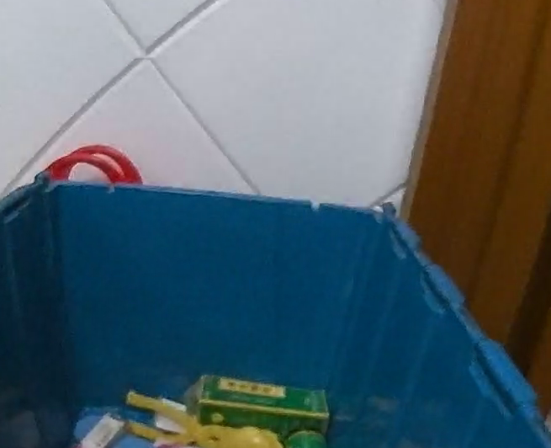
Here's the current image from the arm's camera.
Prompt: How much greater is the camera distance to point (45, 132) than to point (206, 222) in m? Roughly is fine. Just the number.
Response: 0.22

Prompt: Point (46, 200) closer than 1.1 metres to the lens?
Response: Yep.

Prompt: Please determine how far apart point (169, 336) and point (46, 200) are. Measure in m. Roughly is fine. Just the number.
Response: 0.21

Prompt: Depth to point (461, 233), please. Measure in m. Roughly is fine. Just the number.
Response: 0.72

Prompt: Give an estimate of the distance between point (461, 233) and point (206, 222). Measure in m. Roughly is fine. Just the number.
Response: 0.38

